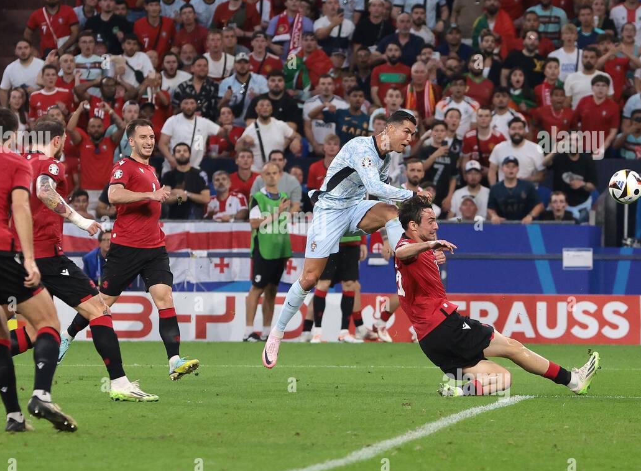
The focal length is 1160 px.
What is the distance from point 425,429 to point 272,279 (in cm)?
895

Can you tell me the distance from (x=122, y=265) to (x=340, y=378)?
8.58ft

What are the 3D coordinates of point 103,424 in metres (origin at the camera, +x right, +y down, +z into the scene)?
(-1.54, 1.34, 8.13)

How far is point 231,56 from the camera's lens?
20.8 meters

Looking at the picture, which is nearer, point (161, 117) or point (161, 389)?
point (161, 389)

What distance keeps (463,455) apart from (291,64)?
14.6 metres

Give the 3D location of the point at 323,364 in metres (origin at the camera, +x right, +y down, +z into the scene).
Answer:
(0.04, 1.50, 13.40)

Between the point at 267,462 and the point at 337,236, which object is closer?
the point at 267,462

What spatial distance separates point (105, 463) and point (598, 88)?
14.5m

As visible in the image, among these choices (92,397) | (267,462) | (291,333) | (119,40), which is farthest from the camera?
(119,40)

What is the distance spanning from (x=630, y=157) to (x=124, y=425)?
13238 mm

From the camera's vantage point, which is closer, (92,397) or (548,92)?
(92,397)

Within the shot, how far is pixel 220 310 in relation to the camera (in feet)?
57.1

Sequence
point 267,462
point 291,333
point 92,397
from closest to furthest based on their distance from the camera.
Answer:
point 267,462
point 92,397
point 291,333

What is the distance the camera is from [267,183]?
16843mm

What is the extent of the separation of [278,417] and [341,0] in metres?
14.4

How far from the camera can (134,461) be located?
661 centimetres

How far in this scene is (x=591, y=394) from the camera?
10.3m

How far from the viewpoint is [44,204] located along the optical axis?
358 inches

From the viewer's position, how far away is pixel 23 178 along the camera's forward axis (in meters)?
7.47

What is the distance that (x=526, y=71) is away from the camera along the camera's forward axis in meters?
20.2

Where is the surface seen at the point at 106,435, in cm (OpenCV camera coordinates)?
(-141, 132, 756)

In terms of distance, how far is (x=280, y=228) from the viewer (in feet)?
54.9
